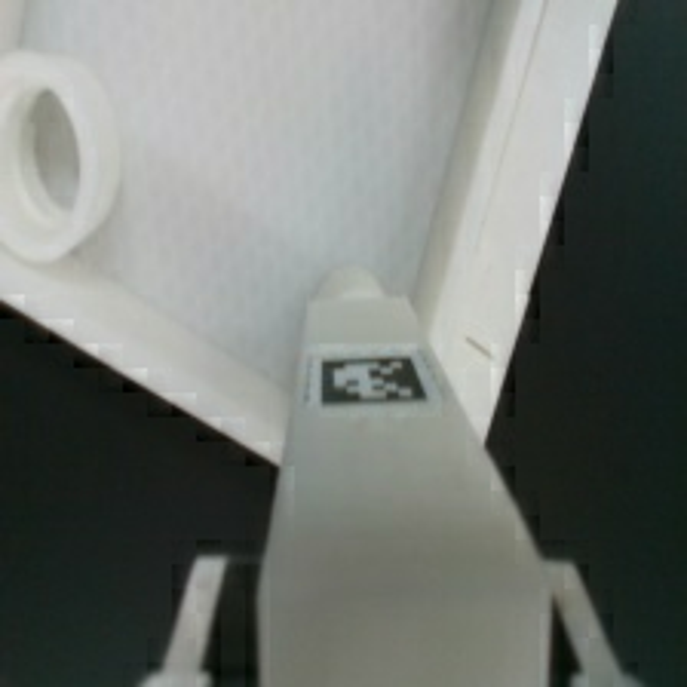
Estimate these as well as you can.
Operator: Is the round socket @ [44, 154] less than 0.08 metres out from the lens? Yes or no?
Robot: no
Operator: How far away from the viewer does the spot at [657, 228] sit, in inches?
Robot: about 7.6 inches
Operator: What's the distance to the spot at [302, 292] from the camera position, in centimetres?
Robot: about 17.8 centimetres
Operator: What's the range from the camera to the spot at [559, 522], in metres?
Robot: about 0.209 metres
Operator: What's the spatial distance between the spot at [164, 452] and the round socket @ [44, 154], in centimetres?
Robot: about 7.0 centimetres
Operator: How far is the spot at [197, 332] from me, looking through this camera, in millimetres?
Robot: about 176 millimetres
